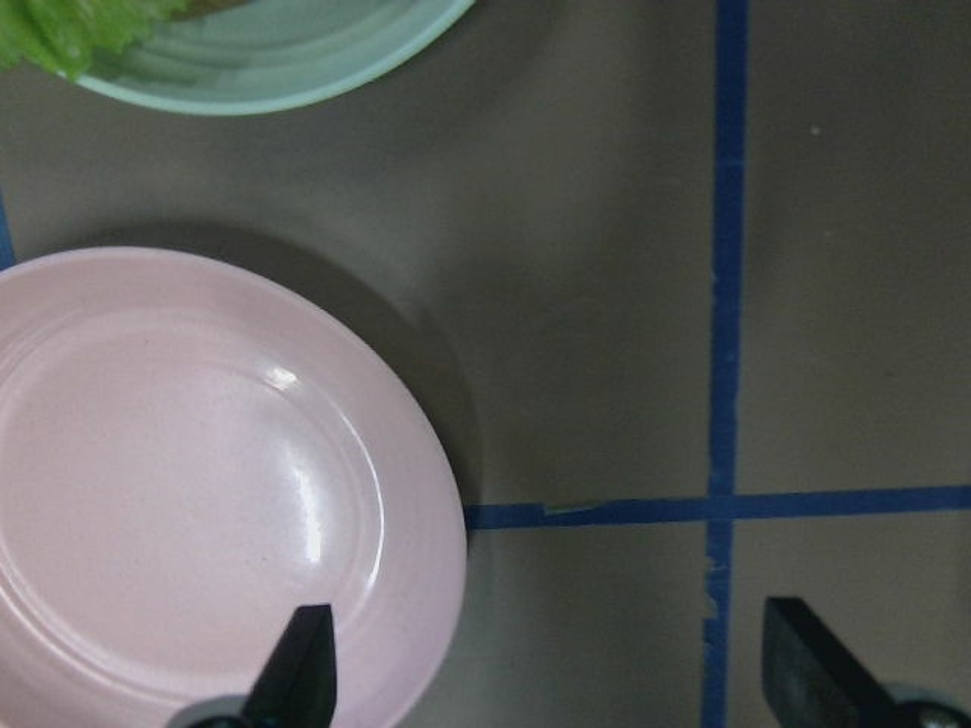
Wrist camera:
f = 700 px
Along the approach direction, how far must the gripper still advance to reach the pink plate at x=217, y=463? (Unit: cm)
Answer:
Close to 8.9 cm.
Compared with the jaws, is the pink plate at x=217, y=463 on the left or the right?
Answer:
I'm going with left.
